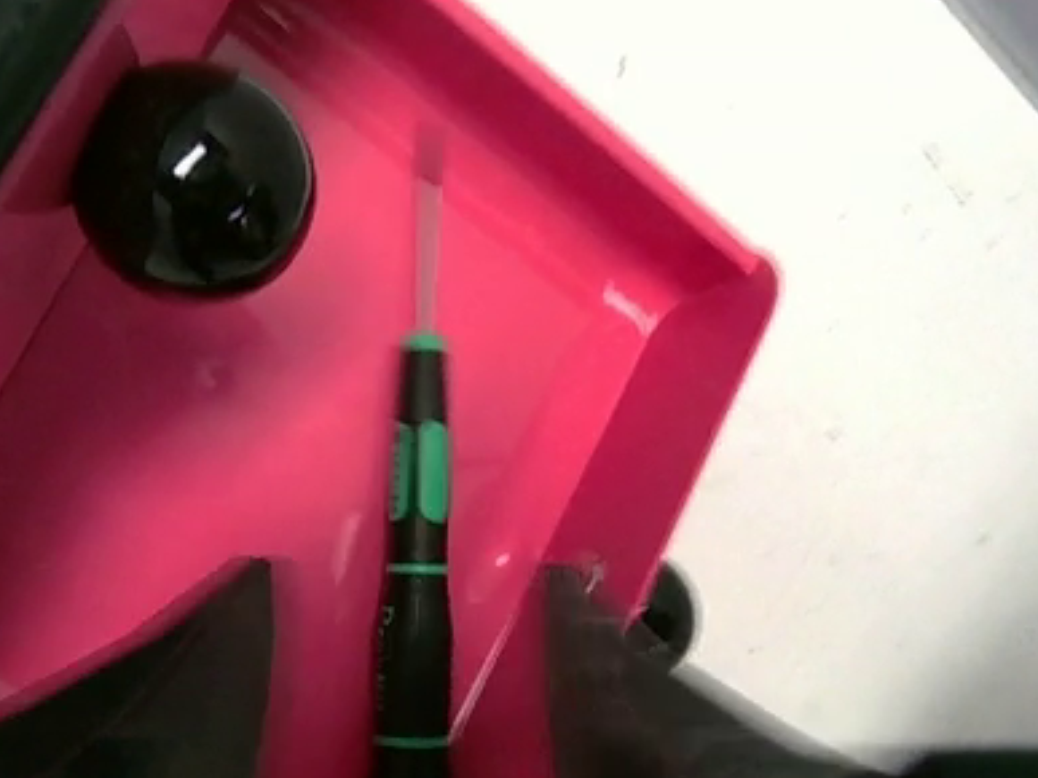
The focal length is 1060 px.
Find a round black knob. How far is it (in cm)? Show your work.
Position in the image: (191, 186)
Opposite edges: (147, 283), (248, 82)
Size in the image = √((248 − 147)² + (283 − 82)²) = 225 px
Real size ≈ 2.9 cm
Distance = focal length × real size / size in the image = 1060 × 2.9 / 225 = 13.7 cm
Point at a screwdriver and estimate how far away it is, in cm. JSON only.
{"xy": [414, 634], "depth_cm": 21.8}
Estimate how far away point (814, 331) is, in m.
0.343
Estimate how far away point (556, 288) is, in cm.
24.9
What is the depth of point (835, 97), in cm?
35.8
